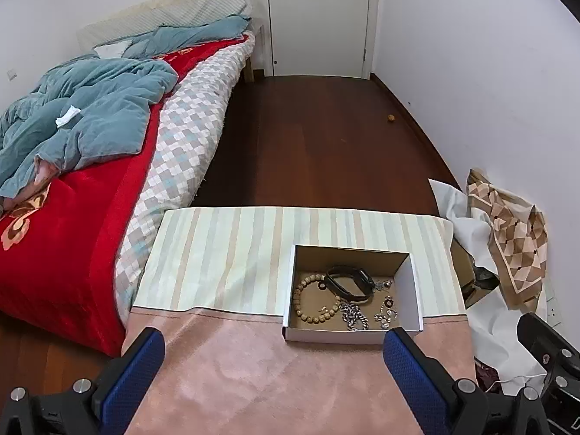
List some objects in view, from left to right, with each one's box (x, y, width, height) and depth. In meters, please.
1. white cardboard box: [283, 245, 140, 100]; 0.397 m
2. wooden bead bracelet: [292, 274, 46, 50]; 0.378 m
3. black wristband: [323, 266, 52, 36]; 0.385 m
4. silver charm jewelry: [338, 301, 31, 30]; 0.378 m
5. silver charm jewelry: [374, 295, 23, 35]; 0.375 m

